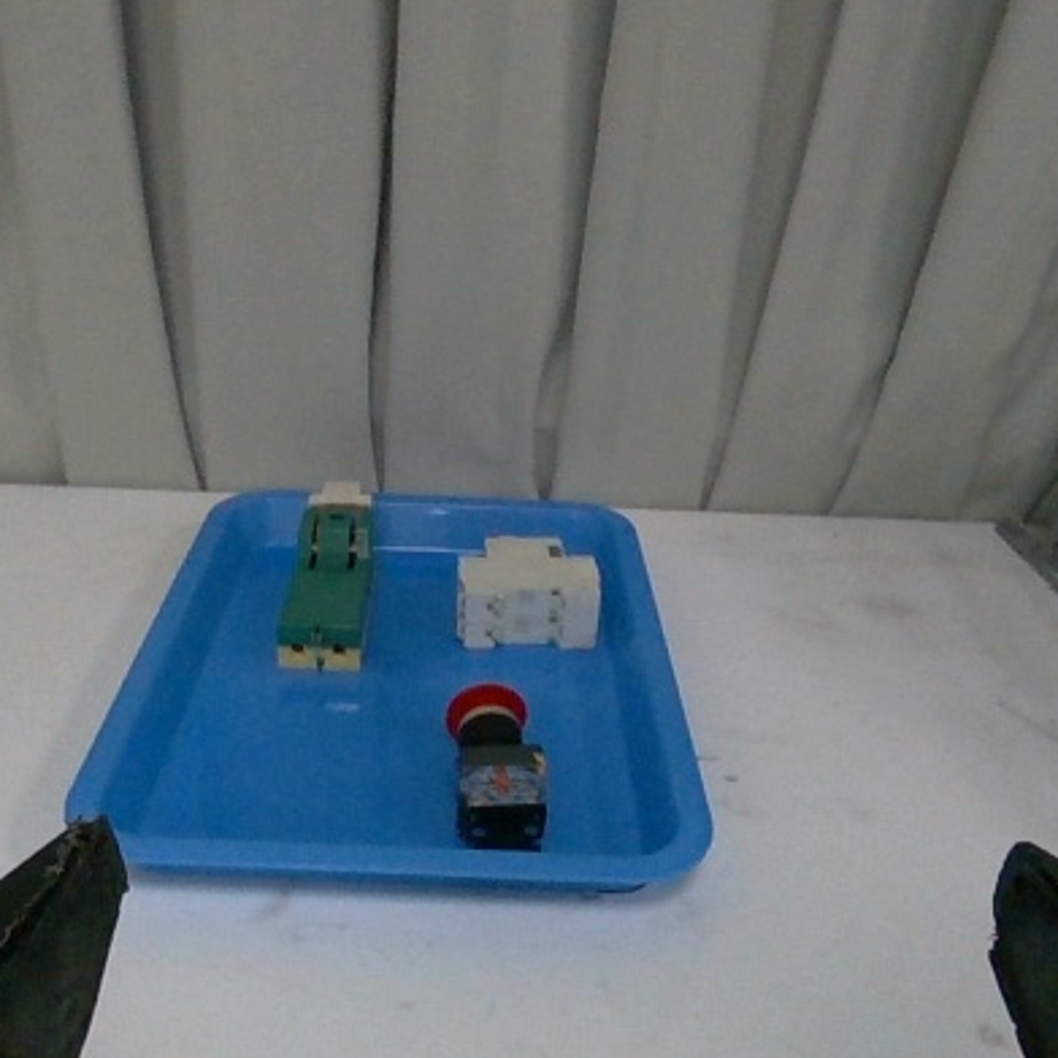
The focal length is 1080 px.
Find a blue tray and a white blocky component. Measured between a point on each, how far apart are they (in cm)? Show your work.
Blue tray: at (236, 764), depth ≈ 50.8 cm
White blocky component: at (526, 591), depth ≈ 58.8 cm
Gap in the image plane ≈ 16.4 cm
Depth gap = 58.8 − 50.8 = 8.0 cm
Total distance = √(gap in the image plane² + depth gap²) = √(16.4² + 8.0²) = 18.2 cm
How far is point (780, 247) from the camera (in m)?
0.623
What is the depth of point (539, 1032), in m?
0.387
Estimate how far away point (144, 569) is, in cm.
66.2
